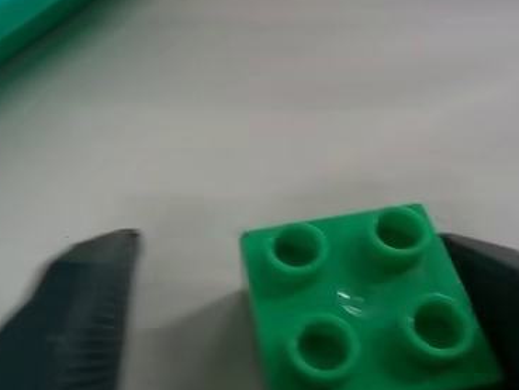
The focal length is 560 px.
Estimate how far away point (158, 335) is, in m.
0.10
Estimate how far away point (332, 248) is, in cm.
8.7
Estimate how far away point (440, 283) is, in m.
0.08
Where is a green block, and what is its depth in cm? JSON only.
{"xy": [369, 325], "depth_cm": 7.9}
